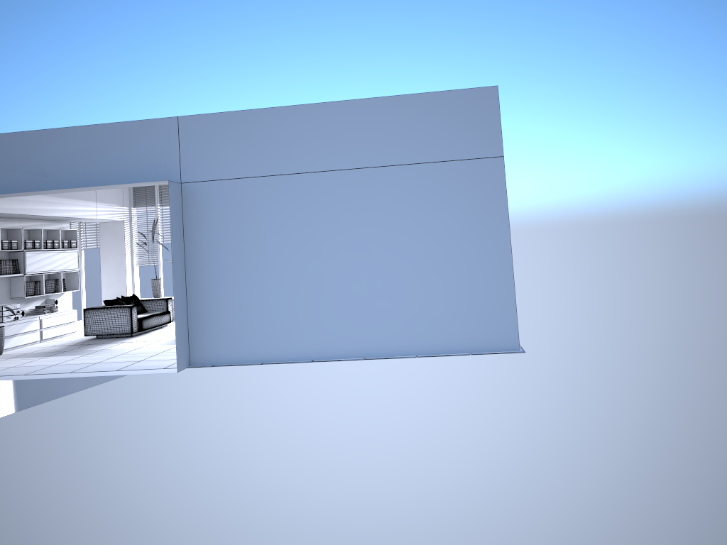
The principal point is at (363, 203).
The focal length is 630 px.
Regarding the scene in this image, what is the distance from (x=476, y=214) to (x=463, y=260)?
55cm

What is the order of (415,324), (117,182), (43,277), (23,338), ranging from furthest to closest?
(43,277), (23,338), (117,182), (415,324)

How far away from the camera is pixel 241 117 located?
7.64 m

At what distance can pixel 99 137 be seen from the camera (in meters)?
7.86

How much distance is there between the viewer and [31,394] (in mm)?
18190

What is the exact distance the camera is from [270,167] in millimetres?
7560

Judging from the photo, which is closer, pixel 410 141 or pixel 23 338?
pixel 410 141

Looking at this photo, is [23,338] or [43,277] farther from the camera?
[43,277]

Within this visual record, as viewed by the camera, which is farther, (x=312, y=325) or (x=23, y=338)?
(x=23, y=338)

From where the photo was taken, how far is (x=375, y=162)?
7405 mm

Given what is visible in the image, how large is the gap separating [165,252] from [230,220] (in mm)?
18541

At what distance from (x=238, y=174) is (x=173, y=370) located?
2.44 m

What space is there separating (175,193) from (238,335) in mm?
1860

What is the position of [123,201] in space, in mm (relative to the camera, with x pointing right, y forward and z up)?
(-5395, 14047, 40)

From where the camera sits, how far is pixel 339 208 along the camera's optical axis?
24.4 feet

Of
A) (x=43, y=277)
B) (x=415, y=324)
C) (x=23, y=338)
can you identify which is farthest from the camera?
(x=43, y=277)

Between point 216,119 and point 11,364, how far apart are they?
4.58 meters

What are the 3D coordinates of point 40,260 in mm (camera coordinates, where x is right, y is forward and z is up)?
(-5931, 11502, -1051)

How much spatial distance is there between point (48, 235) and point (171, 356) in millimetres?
5414

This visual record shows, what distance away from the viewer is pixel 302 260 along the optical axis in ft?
24.4

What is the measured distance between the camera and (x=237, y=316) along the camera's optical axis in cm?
750

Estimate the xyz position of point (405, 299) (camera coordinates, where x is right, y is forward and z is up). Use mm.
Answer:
(482, 7265, -1125)

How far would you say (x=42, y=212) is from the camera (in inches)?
439
